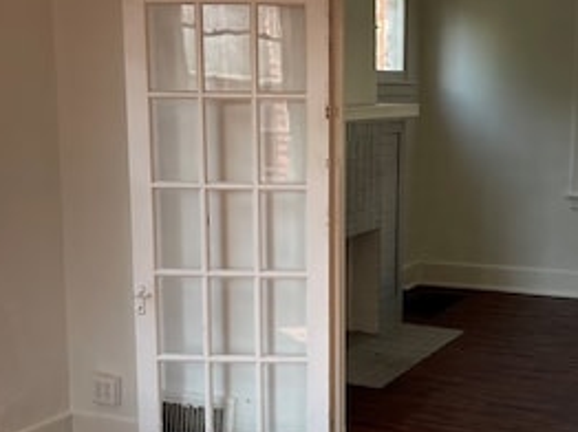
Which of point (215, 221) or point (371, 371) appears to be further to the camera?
point (371, 371)

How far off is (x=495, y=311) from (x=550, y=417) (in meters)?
2.23

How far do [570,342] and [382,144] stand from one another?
176 centimetres

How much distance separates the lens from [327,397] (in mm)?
3726

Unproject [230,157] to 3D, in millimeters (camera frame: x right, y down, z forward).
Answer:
(-219, -221, 3756)

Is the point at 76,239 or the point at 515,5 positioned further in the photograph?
the point at 515,5

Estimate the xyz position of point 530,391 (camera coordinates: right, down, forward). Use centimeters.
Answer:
(129, 94, 502)

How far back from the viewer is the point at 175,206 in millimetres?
3878

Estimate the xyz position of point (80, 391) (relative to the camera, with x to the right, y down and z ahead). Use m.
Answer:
(-0.90, 0.77, 4.26)

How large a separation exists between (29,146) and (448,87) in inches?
169

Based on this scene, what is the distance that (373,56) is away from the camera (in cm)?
615

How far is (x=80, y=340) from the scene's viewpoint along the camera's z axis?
4.23 metres

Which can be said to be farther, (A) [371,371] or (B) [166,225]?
(A) [371,371]

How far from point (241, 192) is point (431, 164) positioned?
13.6 feet

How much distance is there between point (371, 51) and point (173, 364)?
290cm

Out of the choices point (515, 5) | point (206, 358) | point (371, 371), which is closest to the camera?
point (206, 358)

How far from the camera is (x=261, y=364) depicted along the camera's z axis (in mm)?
3797

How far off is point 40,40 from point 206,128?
33.2 inches

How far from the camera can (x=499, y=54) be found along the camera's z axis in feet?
24.0

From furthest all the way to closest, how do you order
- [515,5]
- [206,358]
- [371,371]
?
[515,5], [371,371], [206,358]

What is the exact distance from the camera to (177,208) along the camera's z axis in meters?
3.88

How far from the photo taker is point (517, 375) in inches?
209

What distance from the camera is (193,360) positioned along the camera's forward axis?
383 cm
